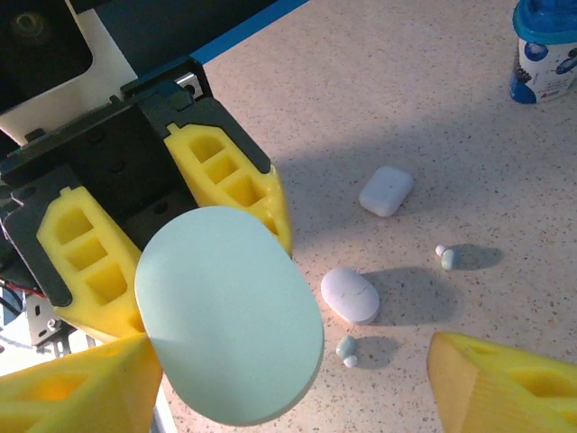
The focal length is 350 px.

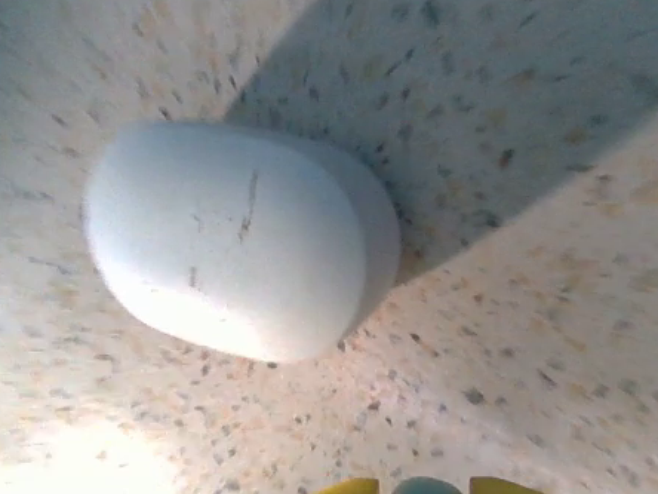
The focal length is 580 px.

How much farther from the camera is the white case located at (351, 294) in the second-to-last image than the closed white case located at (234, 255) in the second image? 22.5 centimeters
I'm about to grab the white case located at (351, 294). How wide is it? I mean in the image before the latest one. 4.1 centimeters
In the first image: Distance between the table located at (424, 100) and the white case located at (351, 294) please 28.8 centimeters
